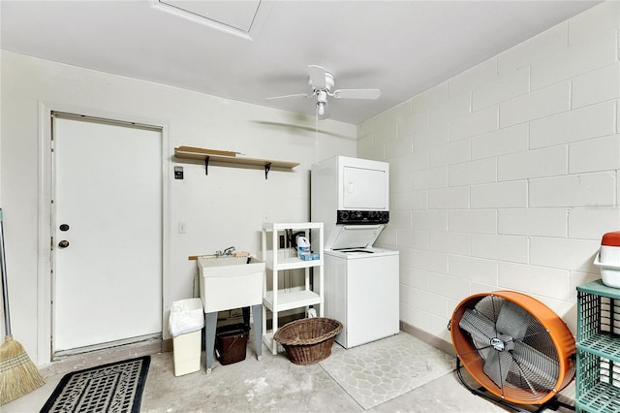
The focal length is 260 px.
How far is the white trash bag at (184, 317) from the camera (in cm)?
205.7
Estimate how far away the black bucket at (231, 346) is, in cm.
219.1
